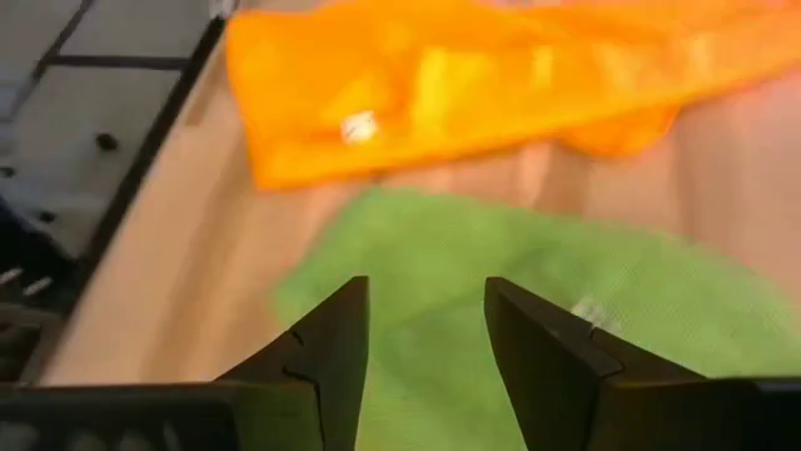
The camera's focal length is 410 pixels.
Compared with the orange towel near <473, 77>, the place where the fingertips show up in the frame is lower.
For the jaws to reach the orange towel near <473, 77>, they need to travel 4.3cm to the right, 5.1cm up and 21.7cm forward.
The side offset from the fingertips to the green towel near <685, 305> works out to 14.6cm to the right.
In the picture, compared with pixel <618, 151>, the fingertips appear lower.
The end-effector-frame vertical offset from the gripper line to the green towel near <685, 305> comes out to 6.4cm down.
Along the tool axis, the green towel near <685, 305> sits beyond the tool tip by 9.6cm.
